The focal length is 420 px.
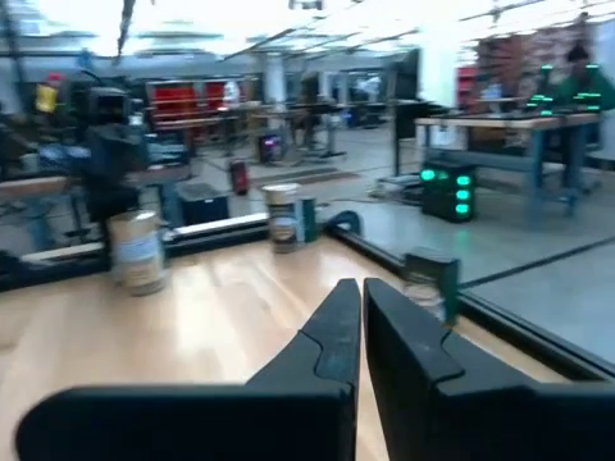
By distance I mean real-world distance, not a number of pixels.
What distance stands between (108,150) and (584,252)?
3.13 metres

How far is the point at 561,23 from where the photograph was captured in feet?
13.24

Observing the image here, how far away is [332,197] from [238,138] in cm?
155.6

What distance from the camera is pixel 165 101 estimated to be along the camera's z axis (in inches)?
195.79

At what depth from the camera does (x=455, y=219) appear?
3.58m

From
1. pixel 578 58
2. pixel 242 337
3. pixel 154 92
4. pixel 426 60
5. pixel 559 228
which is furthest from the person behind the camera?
pixel 154 92

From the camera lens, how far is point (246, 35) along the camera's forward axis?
16.281 feet

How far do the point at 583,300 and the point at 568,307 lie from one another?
0.459 ft

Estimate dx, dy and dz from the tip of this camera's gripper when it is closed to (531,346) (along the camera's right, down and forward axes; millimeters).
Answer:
(202, 93, 284)

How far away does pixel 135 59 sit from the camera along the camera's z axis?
4778 mm

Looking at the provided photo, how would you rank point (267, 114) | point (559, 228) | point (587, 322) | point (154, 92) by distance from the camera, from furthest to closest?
point (267, 114) > point (154, 92) > point (559, 228) > point (587, 322)

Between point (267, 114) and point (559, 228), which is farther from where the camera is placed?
point (267, 114)

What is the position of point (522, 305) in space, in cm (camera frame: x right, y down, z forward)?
(115.2, 40.2, 219.7)

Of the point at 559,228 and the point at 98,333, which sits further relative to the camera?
the point at 559,228

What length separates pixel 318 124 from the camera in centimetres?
550.0

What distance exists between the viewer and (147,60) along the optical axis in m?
4.82

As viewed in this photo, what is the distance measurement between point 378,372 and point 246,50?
5540 millimetres

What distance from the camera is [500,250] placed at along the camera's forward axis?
2955 mm

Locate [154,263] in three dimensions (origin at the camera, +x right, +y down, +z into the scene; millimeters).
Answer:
(-224, 48, 612)

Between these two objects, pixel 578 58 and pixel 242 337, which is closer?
pixel 242 337

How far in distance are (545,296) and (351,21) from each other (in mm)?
4126

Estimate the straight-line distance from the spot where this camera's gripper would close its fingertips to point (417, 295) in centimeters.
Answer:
32.7

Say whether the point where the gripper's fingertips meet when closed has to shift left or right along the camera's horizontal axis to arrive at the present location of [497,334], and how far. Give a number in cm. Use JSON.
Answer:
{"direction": "right", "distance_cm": 18.7}

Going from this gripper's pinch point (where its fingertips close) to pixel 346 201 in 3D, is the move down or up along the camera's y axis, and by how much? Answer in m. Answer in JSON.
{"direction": "up", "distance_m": 0.331}

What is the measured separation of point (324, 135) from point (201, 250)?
4980mm

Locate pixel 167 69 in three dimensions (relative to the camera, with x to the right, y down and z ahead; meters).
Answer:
(-1.645, -1.888, 4.889)

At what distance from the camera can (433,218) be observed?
12.404 ft
